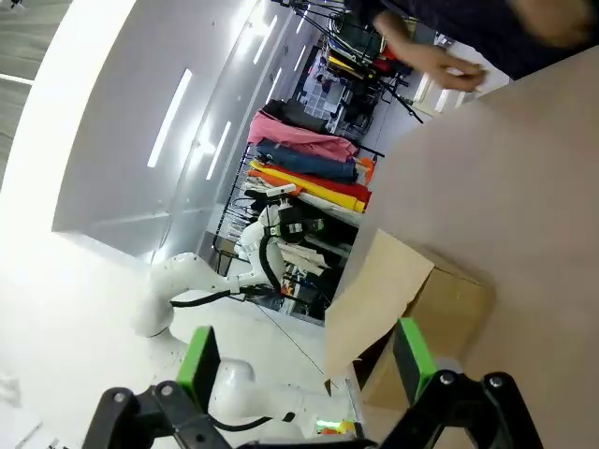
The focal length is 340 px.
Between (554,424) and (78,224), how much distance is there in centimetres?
274.3

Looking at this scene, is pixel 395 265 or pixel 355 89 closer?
pixel 395 265

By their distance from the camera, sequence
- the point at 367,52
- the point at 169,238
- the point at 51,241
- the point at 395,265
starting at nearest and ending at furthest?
the point at 395,265, the point at 51,241, the point at 367,52, the point at 169,238

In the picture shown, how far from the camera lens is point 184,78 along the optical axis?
3.09 metres

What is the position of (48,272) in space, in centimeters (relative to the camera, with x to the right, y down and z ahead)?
(-168.9, 29.1, 182.4)

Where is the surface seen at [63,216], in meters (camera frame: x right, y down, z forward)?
(-1.641, -0.088, 1.953)

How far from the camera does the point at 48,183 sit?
1792mm

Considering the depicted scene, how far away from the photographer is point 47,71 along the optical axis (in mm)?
1666

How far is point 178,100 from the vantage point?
10.440ft

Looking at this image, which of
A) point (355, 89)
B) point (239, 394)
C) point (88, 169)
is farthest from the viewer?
point (355, 89)

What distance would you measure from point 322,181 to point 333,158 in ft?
0.64

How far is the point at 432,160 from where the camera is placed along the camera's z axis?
2.102ft

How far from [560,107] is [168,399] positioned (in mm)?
428

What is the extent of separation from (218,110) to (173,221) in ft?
5.46

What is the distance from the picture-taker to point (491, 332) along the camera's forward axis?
310 mm

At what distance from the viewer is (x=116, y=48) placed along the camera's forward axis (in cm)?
183.0

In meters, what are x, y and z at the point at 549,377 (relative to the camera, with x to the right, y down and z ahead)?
(0.205, 0.122, 0.207)

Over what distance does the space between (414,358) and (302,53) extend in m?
6.25

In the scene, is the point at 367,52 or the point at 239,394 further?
the point at 367,52

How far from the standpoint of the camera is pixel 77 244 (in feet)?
6.02

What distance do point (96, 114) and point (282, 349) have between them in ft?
6.44

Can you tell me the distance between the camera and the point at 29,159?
1.76 meters

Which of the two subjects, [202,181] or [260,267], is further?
[202,181]
